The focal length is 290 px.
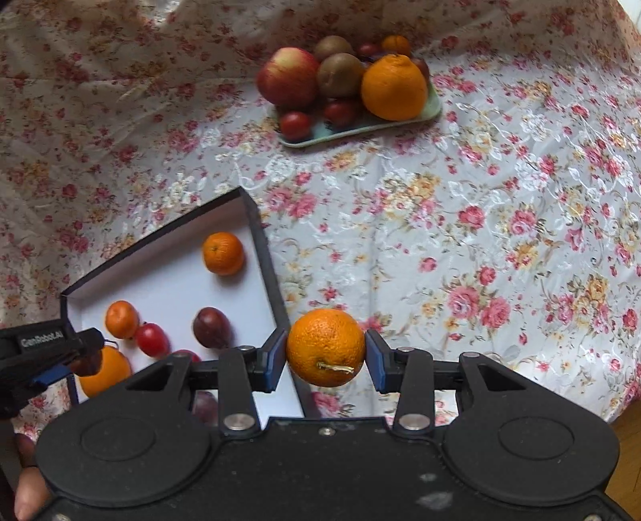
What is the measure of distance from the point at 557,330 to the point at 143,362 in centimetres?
41.1

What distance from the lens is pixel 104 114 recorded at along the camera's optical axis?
0.285 meters

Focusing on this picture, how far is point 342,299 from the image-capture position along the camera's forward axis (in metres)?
0.247

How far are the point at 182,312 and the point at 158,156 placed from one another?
0.759 ft

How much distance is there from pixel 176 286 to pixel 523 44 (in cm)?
54.7

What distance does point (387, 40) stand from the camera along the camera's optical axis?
28.7 cm

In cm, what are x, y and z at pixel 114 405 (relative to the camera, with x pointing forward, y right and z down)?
(5.2, -5.1, 3.4)

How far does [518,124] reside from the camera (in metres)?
0.253

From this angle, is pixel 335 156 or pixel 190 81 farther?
pixel 190 81

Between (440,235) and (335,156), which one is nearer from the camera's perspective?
(440,235)

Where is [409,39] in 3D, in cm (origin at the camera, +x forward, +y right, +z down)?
(29.8, 10.4, -29.1)

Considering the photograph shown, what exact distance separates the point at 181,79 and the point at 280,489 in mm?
436

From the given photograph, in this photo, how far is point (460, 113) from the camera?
0.270 meters

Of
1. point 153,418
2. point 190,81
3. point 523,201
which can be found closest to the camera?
point 153,418

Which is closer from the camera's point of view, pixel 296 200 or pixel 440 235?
pixel 440 235

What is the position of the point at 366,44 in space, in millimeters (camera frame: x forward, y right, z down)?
(297, 47, -270)

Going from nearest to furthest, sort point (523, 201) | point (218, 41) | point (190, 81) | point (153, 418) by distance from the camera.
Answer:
point (153, 418), point (523, 201), point (218, 41), point (190, 81)

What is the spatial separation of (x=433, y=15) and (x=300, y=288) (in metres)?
0.366

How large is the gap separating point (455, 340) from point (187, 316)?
249mm

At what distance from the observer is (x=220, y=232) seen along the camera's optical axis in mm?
262

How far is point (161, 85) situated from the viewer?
11.94 inches

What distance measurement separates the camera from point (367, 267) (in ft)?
0.820

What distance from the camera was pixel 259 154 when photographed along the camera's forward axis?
31.4cm
